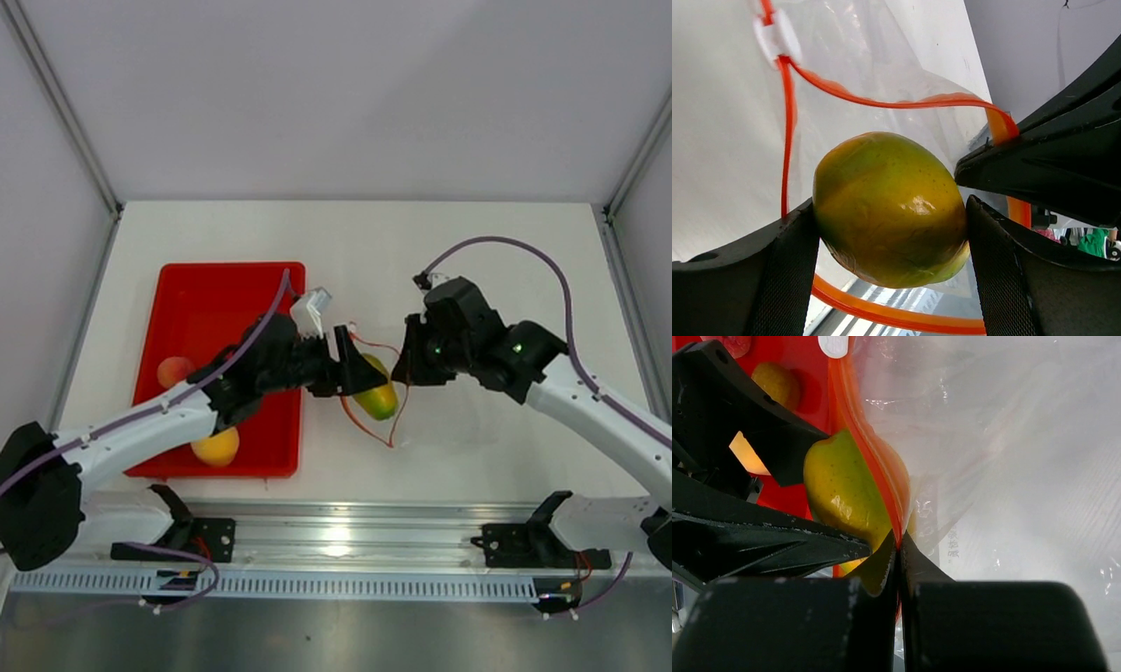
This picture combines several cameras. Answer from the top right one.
estimated depth of the fruit at [890, 210] = 10.7 centimetres.
the fruit at [890, 210] → the spot at [998, 89] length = 67.0 centimetres.
the spot at [1082, 20] depth (from camera) = 54.3 centimetres.
the spot at [741, 149] depth value = 25.4 centimetres.
